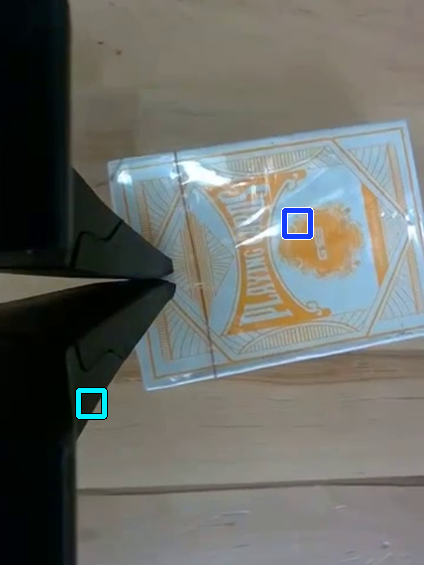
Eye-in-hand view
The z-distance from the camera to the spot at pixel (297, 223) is 9.9cm.
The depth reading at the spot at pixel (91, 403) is 6.5cm.
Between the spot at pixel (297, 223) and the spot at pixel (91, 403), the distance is 6.5cm.
